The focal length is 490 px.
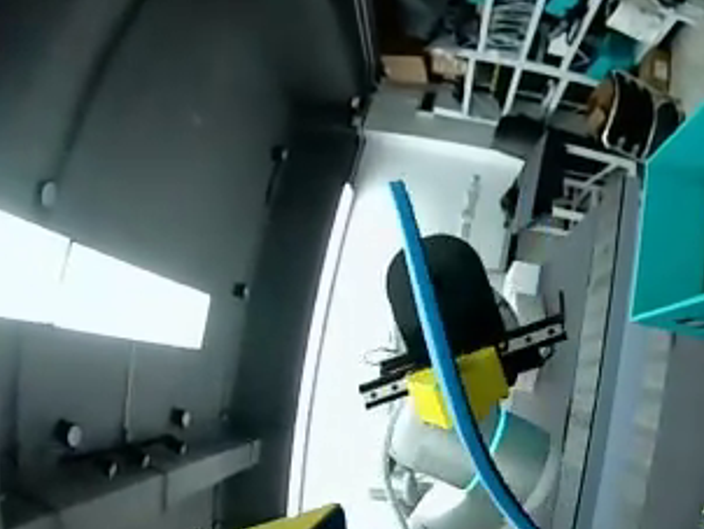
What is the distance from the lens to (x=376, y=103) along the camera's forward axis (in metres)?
5.40

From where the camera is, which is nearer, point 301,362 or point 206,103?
point 206,103

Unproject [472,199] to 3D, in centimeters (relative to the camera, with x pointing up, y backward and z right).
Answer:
(57.7, -417.3, 102.3)

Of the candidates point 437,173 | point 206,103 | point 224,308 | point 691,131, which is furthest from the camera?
point 437,173

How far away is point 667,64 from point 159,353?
4.41 meters

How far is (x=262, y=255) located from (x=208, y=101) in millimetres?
2046

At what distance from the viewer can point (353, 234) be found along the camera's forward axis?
5314 millimetres

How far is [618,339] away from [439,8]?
2860 millimetres

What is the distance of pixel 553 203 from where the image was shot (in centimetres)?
330.0

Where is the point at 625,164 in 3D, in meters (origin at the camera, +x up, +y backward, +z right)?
(0.832, -3.273, 2.016)

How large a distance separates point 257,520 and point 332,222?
3.29m

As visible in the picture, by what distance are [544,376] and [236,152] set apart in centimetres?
350.9

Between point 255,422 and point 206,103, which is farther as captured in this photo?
point 255,422

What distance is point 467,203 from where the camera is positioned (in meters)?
4.18

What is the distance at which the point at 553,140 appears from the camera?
3299 millimetres

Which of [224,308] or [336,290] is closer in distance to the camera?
[224,308]

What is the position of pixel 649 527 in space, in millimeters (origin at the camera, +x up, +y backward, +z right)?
(-478, -668, 509)

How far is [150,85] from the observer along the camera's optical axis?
292.6 cm

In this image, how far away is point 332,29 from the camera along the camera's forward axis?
4.09 m

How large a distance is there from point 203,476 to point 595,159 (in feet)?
13.45

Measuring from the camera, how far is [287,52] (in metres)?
4.50

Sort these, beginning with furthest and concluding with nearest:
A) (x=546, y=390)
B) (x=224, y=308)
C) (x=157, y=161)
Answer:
(x=224, y=308), (x=157, y=161), (x=546, y=390)

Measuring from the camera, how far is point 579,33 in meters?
3.11
